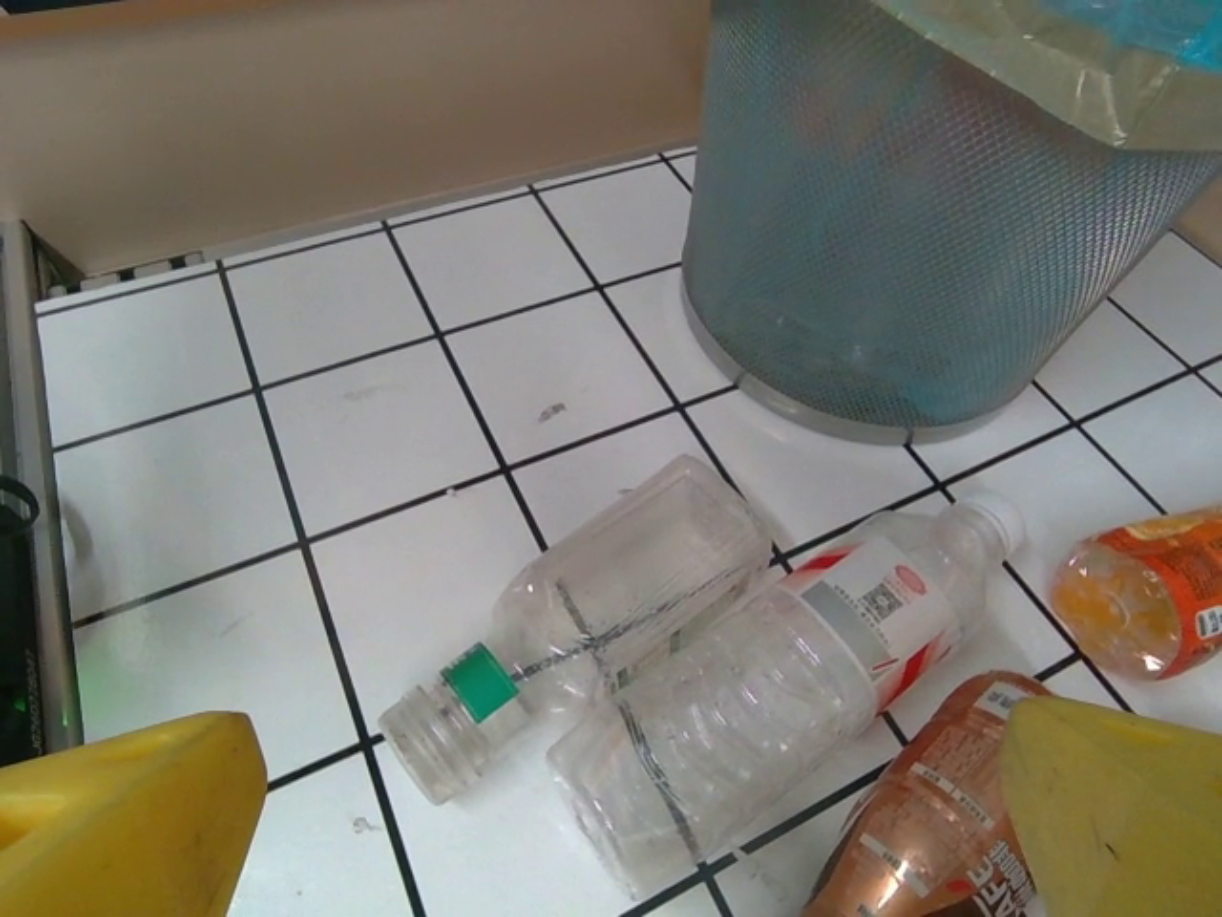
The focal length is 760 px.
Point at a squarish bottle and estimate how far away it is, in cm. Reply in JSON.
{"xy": [611, 595], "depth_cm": 28.6}
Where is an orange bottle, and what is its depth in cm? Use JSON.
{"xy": [1146, 595], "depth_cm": 30.1}
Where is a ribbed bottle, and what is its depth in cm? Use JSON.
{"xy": [764, 726], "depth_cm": 26.1}
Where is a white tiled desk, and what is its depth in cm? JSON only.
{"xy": [346, 440], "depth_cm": 38.0}
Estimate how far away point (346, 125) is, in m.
0.497
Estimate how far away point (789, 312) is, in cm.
35.0
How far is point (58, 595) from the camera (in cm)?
32.2
